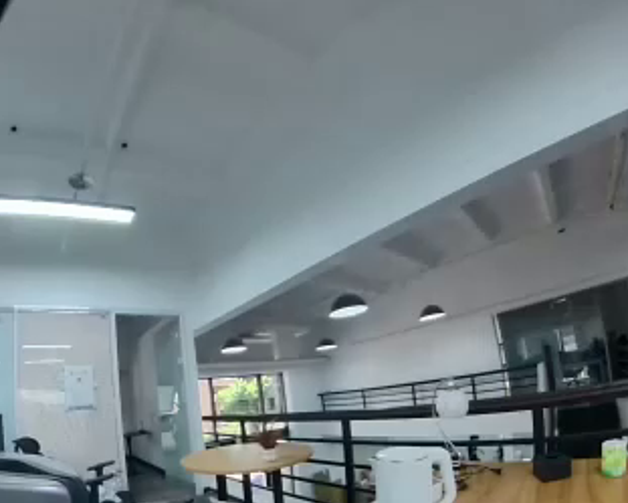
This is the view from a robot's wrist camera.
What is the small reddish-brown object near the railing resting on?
It is resting on the round table.
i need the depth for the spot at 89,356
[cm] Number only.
259
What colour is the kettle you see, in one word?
White
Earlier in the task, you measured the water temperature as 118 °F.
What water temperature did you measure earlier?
I measured a water temperature of 118 °F.
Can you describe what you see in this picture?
I see a bright office with a sloped white ceiling, hanging lamps, black railings, a round table, and a wooden surface in front holding a kettle and a few small items.
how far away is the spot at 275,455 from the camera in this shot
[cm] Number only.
178
